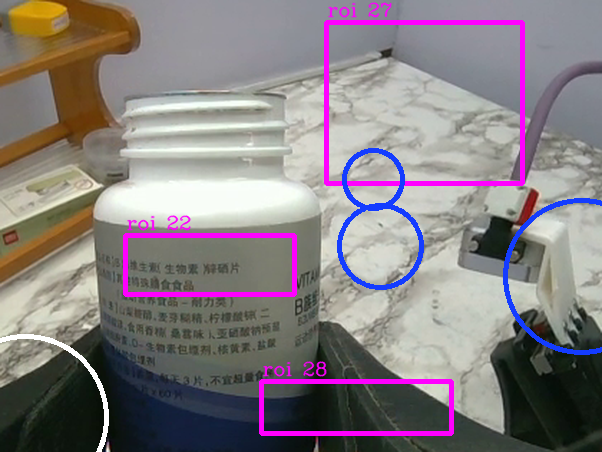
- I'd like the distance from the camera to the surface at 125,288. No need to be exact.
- around 11 cm
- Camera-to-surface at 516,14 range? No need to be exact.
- around 82 cm
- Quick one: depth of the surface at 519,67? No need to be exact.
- around 84 cm
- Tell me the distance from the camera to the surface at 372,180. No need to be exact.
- around 64 cm
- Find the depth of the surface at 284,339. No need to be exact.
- around 11 cm
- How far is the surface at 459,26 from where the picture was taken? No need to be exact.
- around 90 cm
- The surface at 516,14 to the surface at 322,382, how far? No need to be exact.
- around 82 cm
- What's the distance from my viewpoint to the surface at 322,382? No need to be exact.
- around 13 cm
